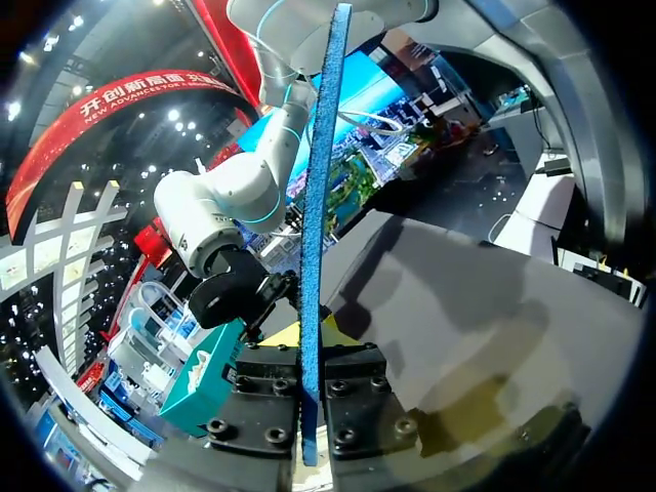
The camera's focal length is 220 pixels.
**I'm trying to figure out if the insole near column 320, row 205 or the spot at pixel column 182, row 127 is closer to the camera. Which?**
The insole near column 320, row 205

**Looking at this photo, would you say the spot at pixel column 212, row 148 is nearer to the camera than the spot at pixel column 236, row 345? Write 1 for yes and 0 for no.**
0

**Identify whichever of the spot at pixel column 469, row 109 and the spot at pixel column 308, row 338 lies farther from the camera.**
The spot at pixel column 469, row 109

**The spot at pixel column 472, row 155 is how far from the camera?**
2.05 metres

**Depth of the spot at pixel column 180, row 355 from the viewer?**
4.04 metres

**The insole near column 320, row 205 to the spot at pixel column 472, row 155, how far?**
2.96 metres

